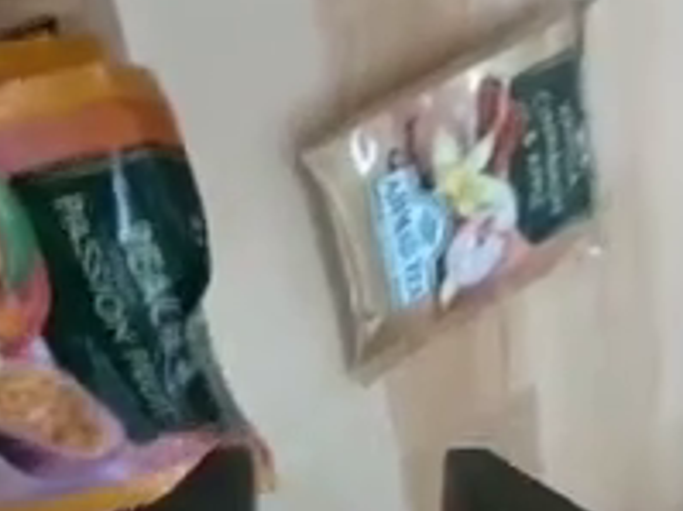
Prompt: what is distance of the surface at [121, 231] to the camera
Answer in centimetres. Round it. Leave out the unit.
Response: 14

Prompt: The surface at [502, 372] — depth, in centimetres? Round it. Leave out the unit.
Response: 28

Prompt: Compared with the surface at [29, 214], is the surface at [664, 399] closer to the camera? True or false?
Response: False

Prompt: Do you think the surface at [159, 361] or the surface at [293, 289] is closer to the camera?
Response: surface at [159, 361]

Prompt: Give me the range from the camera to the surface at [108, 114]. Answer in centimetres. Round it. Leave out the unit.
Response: 13

